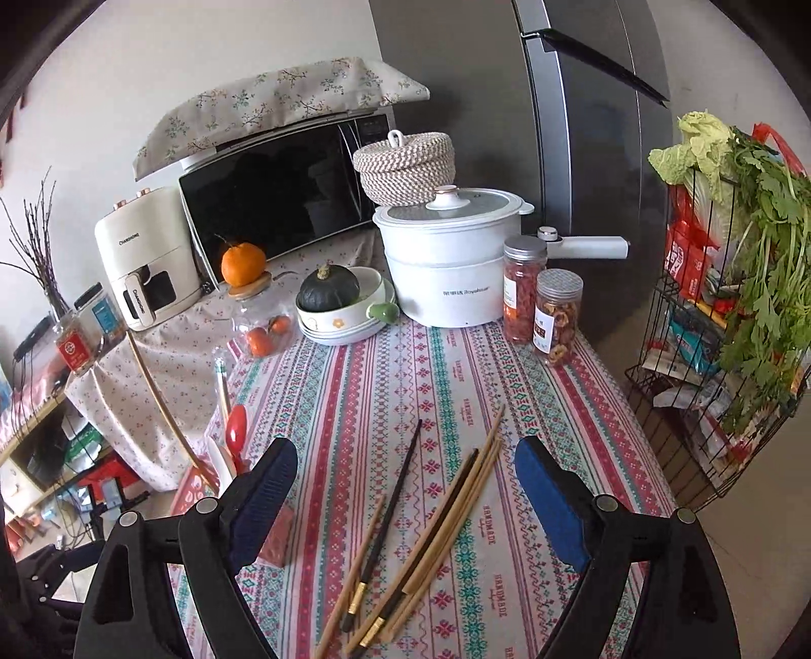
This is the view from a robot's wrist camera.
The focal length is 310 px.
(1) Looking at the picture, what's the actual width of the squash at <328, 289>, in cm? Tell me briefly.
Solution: 10.0 centimetres, roughly.
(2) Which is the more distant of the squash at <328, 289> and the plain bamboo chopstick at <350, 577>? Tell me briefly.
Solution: The farther one is the squash.
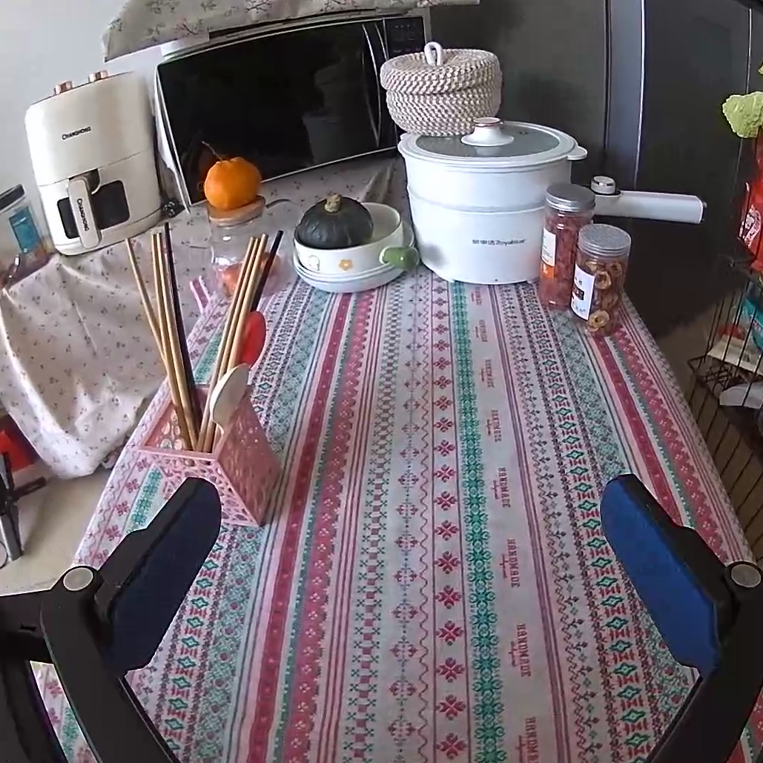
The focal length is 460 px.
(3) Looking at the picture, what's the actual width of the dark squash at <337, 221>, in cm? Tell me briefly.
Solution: 9.6 centimetres, roughly.
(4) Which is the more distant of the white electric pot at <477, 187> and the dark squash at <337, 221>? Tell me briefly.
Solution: The farther one is the dark squash.
